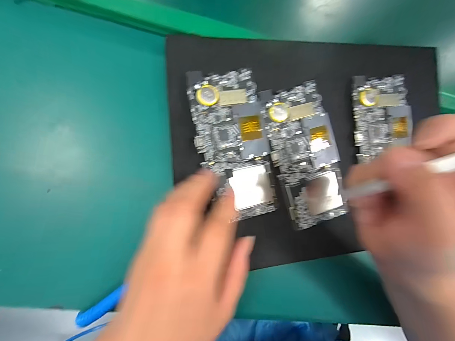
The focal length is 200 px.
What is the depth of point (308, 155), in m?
0.223
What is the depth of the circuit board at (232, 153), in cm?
21.4
